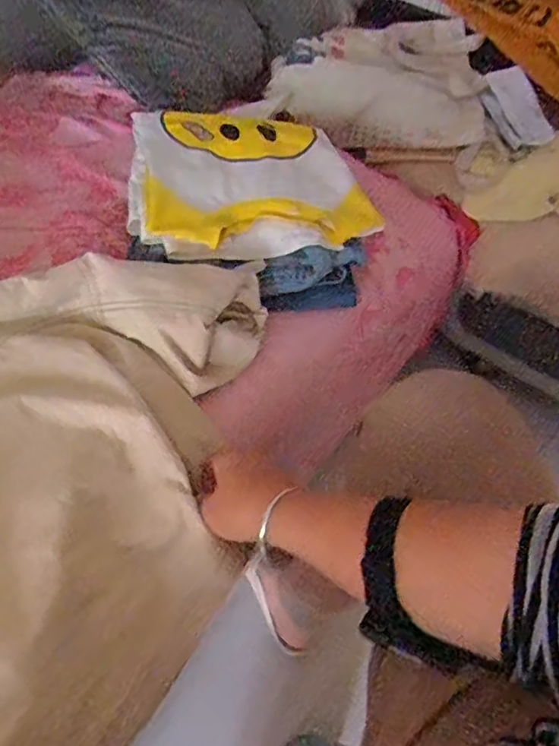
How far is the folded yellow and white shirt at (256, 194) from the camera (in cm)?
65.4
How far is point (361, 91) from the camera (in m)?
0.869
